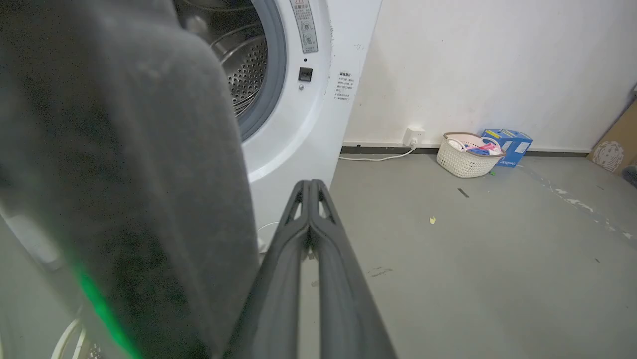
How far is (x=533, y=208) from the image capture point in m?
1.087

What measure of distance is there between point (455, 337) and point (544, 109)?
1531 millimetres

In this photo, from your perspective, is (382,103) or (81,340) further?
(382,103)

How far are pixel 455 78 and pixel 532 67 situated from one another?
46.9 cm

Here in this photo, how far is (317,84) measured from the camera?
0.418 m

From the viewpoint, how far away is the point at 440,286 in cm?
68.2

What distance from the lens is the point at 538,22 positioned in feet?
3.398

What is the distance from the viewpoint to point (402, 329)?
22.34 inches

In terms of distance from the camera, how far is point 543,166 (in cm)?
148.0

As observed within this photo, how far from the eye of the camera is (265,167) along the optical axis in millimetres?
481

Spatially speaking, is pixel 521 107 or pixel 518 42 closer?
pixel 518 42

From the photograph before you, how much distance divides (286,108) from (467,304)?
0.701m

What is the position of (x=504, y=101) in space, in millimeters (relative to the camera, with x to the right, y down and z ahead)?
(1017, -388, 1269)

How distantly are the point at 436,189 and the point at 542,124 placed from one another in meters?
1.043

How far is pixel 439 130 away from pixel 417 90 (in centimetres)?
30.1

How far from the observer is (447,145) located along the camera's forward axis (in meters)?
1.216

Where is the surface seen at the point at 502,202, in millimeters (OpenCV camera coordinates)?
(856, 131, 1089)

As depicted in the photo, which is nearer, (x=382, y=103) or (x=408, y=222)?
(x=408, y=222)

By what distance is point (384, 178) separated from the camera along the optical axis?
1.093 m

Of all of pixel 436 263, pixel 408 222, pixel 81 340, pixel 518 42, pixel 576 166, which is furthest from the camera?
pixel 576 166

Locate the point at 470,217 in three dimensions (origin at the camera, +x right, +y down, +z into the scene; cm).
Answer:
(62.3, 17.6, 96.8)

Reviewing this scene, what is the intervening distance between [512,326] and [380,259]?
1.234 ft

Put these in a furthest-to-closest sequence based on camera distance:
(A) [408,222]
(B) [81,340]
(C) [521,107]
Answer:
(C) [521,107]
(A) [408,222]
(B) [81,340]
